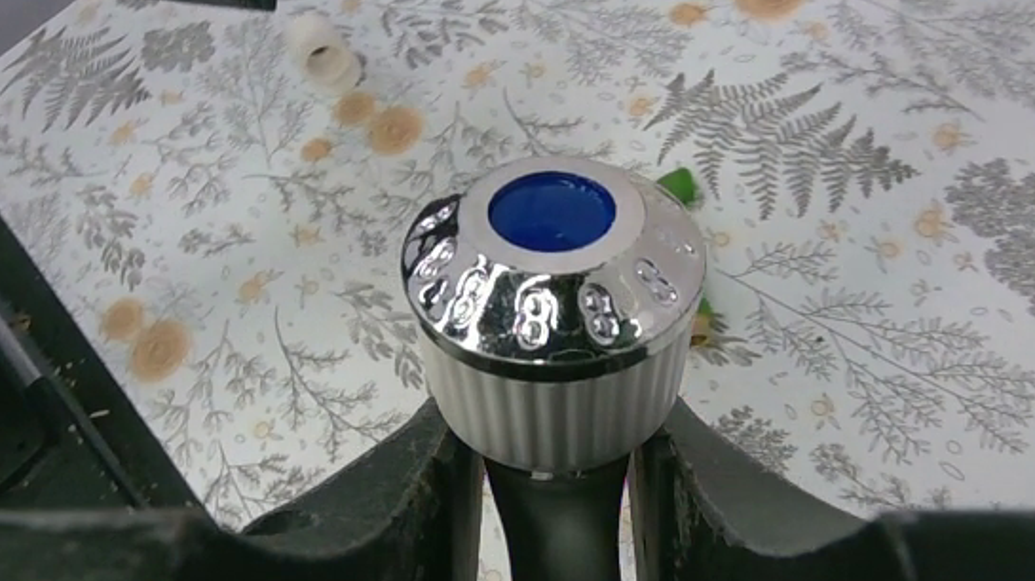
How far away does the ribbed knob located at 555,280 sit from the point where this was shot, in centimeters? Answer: 8.3 centimeters
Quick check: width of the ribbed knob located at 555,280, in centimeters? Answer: 3.5 centimeters
